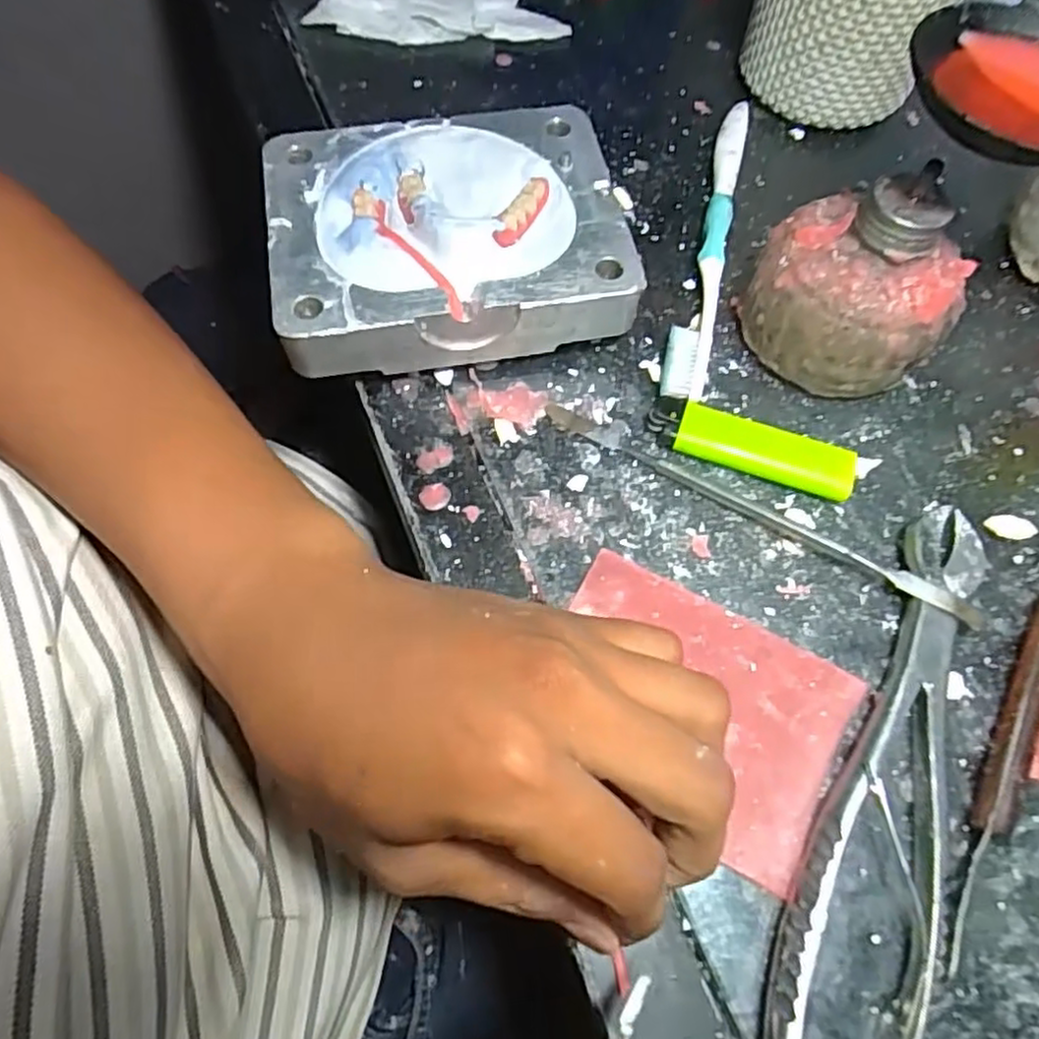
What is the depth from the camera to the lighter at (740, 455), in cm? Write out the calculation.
Opposite edges: (648, 414), (855, 480)
Actual size across the view ~ 8.5 cm
Size in pixels = sqrt((855 - 648)**2 + (480 - 414)**2) = 217 px
Focal length ~ 720 px
Distance = focal length * actual size / size in pixels = 720 * 8.5 / 217 = 28.2 cm
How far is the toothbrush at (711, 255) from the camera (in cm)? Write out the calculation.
Opposite edges: (728, 111), (679, 400)
Actual size across the view ~ 13.2 cm
Size in pixels = sqrt((728 - 679)**2 + (400 - 111)**2) = 293 px
Distance = focal length * actual size / size in pixels = 720 * 13.2 / 293 = 32.4 cm
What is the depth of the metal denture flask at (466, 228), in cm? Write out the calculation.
Opposite edges: (265, 245), (637, 248)
Actual size across the view ~ 15.4 cm
Size in pixels = sqrt((637 - 265)**2 + (248 - 245)**2) = 372 px
Distance = focal length * actual size / size in pixels = 720 * 15.4 / 372 = 29.8 cm
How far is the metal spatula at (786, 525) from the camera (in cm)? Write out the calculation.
Opposite edges: (545, 409), (982, 619)
Actual size across the view ~ 18.2 cm
Size in pixels = sqrt((982 - 545)**2 + (619 - 409)**2) = 485 px
Distance = focal length * actual size / size in pixels = 720 * 18.2 / 485 = 27.0 cm
